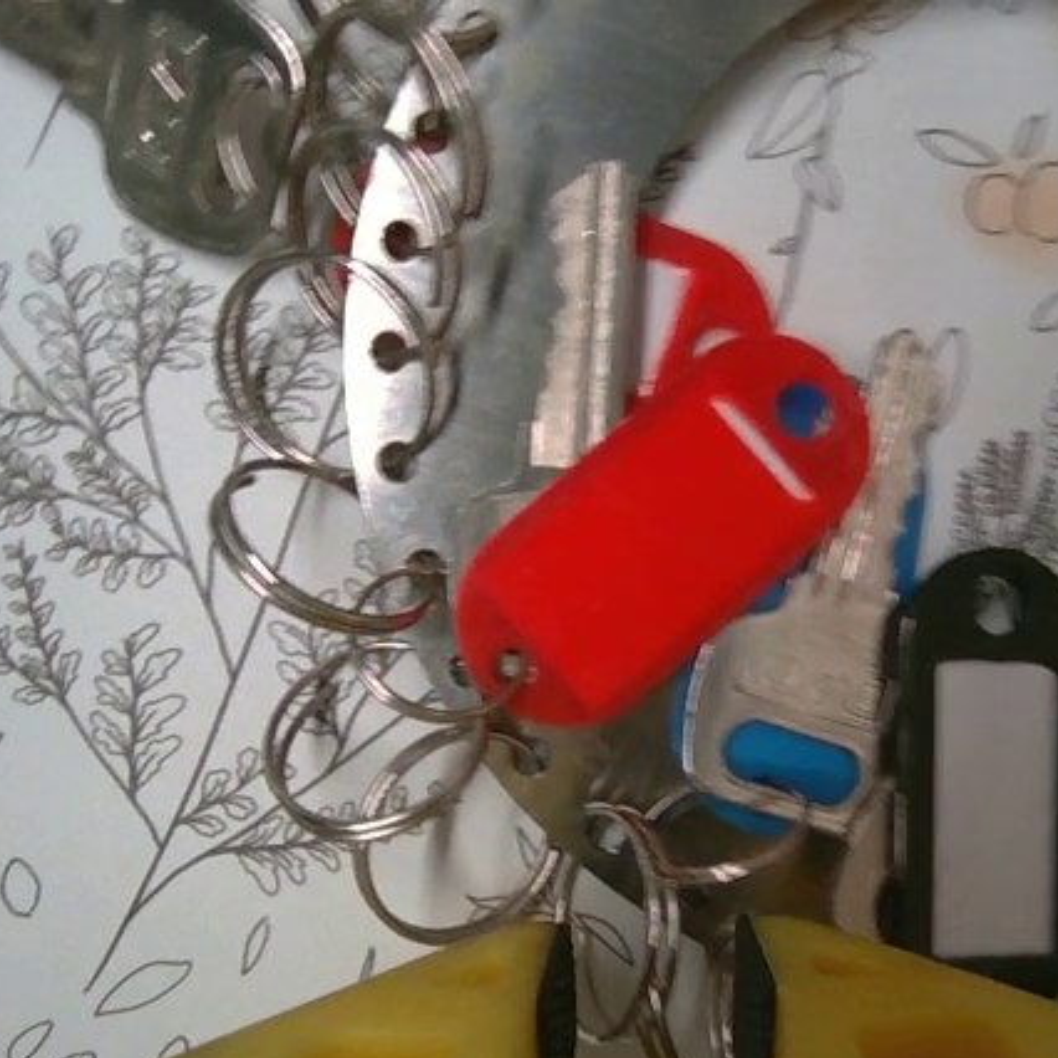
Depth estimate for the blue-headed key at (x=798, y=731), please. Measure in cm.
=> 10.0 centimeters.
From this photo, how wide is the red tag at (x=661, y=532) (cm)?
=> 2.2 centimeters.
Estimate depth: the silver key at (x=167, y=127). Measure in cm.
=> 10.2 centimeters.
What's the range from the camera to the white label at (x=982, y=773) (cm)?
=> 10.0 centimeters.
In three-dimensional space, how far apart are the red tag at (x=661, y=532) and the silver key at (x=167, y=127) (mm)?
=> 68 millimeters.
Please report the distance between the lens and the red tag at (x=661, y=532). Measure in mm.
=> 97 millimeters.
